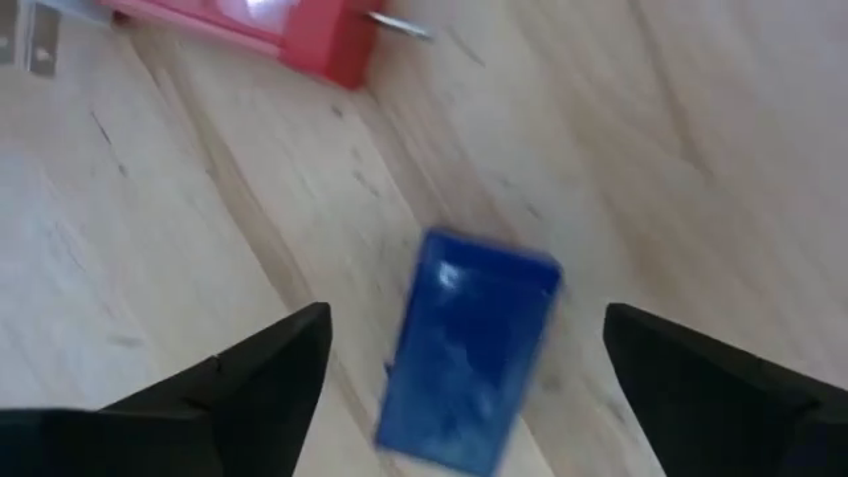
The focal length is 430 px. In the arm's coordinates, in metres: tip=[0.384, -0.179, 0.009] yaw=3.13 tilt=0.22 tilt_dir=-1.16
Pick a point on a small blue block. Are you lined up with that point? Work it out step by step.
Small blue block: at (467, 351)
Spot straight below the gripper: (467, 317)
Gap right in the image: about 0.000 m
Gap up in the image: about -0.010 m
Image right, in the arm's axes = (cos(yaw), sin(yaw)) = (cos(3.13), sin(3.13)) = (-1.000, 0.012)
Image up, in the arm's axes = (-sin(yaw), cos(yaw)) = (-0.012, -1.000)
Move = gap right * image right + gap up * image up = 0.000 * (-1.000, 0.012) + (-0.010) * (-0.012, -1.000) = (0.000, 0.010) m
Target = tip + move = (0.384, -0.179) + (0.000, 0.010) = (0.384, -0.169) m
Length of the move = sqrt(0.000^2 + 0.010^2) = 0.010 m
Lined up (within 0.02 m)? 0.010 < 0.02, so yes
